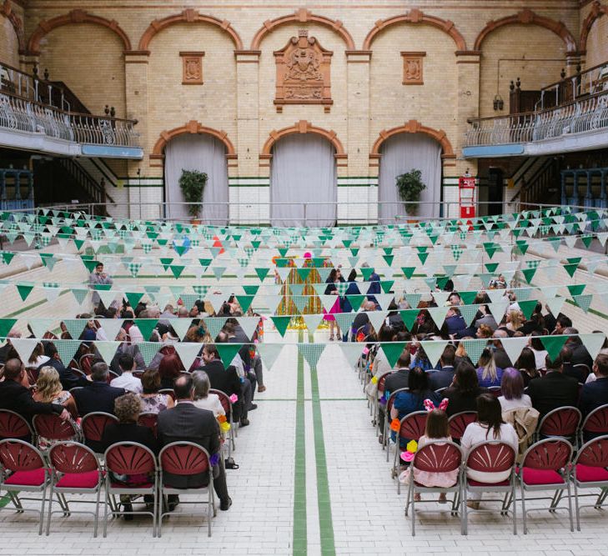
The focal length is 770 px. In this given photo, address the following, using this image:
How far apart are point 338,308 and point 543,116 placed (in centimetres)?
1315

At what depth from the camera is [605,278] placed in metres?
14.4

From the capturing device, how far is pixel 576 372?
29.5 ft

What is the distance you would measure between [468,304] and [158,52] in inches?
774

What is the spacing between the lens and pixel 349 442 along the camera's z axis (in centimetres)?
996

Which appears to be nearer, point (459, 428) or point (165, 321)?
point (459, 428)

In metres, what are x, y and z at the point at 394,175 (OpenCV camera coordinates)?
(3.23, -3.68, 27.73)

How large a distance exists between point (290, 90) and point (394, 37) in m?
4.03

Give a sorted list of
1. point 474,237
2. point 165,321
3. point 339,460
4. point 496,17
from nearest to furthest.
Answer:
point 339,460 < point 165,321 < point 474,237 < point 496,17

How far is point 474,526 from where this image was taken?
24.3 ft

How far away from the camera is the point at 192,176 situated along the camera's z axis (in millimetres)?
26859

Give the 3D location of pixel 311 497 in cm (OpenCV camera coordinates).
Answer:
(8, 233, 820)

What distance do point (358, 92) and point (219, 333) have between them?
18223mm

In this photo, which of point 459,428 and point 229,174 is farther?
point 229,174

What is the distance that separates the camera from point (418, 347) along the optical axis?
988 centimetres

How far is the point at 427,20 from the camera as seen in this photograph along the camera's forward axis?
26531 millimetres

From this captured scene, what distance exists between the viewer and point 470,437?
7.13 meters

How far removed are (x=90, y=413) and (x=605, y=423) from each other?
5162 millimetres

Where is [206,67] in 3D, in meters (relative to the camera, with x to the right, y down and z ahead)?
(-3.38, -7.29, 26.81)

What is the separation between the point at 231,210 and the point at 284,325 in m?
18.8

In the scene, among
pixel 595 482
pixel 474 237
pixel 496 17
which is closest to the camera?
pixel 595 482

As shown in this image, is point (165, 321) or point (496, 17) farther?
point (496, 17)

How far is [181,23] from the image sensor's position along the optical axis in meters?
26.6
